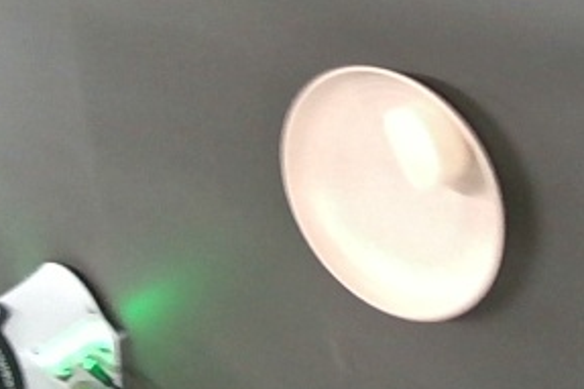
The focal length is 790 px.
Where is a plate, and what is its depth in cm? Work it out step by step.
Position in the image: (387, 174)
Endpoints: (297, 95), (489, 288)
Apparent size = sqrt((489 - 297)^2 + (288 - 95)^2) = 272 px
Physical size: about 20.2 cm
Distance from the camera = focal length * physical size / apparent size = 790 * 20.2 / 272 = 58.7 cm
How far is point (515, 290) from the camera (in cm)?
56.8
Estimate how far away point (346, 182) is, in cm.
62.4
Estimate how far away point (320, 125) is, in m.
0.609
